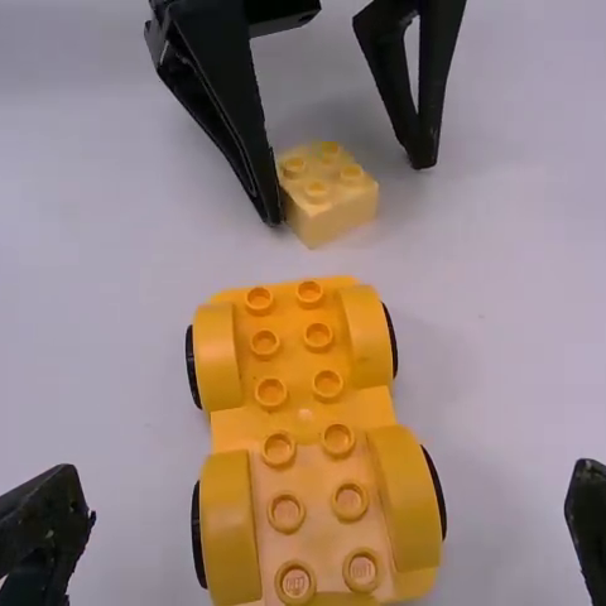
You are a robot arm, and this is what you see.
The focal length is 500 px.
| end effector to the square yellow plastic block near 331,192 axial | 4.7 inches |
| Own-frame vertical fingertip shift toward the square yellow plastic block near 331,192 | up |
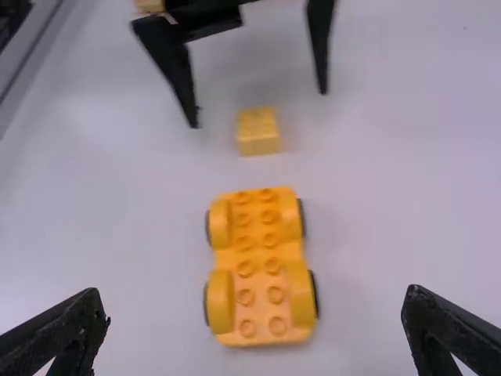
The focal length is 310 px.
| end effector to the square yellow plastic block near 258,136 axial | 6.3 inches |
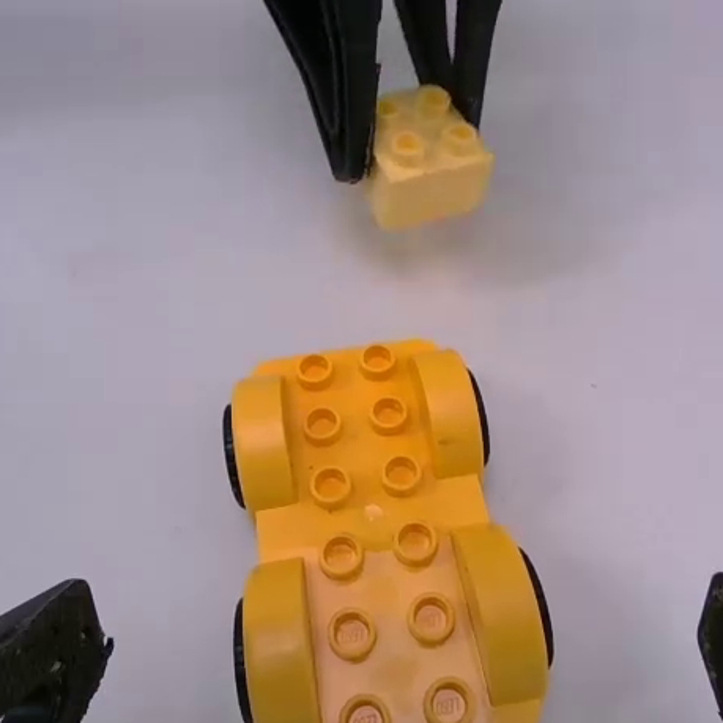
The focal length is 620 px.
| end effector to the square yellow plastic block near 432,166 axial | 4.2 inches |
